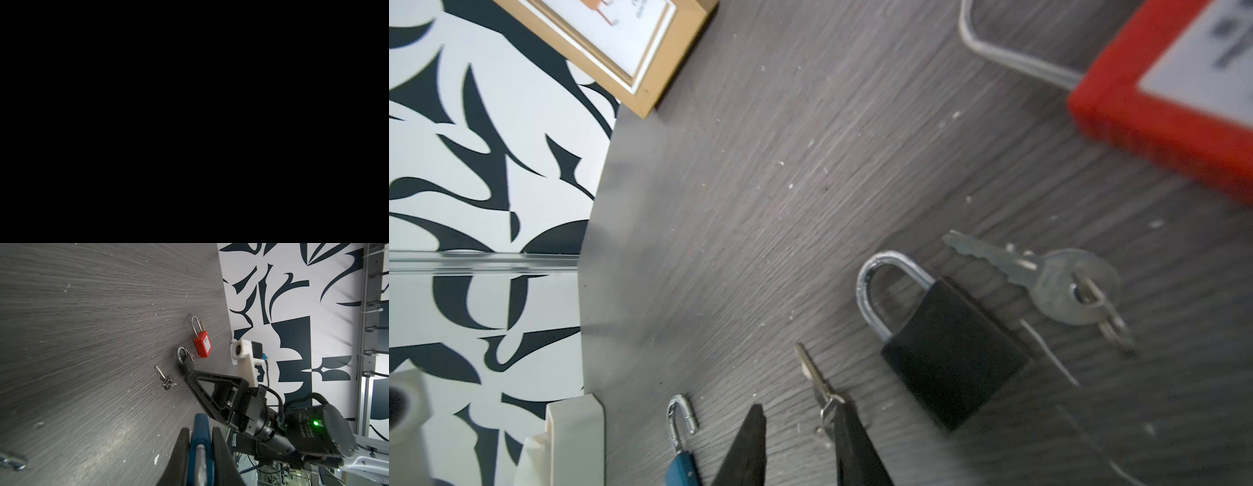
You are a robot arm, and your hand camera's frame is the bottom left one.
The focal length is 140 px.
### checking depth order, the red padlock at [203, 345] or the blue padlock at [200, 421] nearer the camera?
the blue padlock

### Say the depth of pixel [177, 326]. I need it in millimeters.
roughly 251 millimeters

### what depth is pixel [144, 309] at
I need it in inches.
roughly 7.3 inches

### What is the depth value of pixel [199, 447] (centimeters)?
roughly 7.2 centimeters

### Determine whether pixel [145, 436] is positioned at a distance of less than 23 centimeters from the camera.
yes

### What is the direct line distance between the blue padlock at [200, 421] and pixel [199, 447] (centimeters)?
roughly 2.2 centimeters

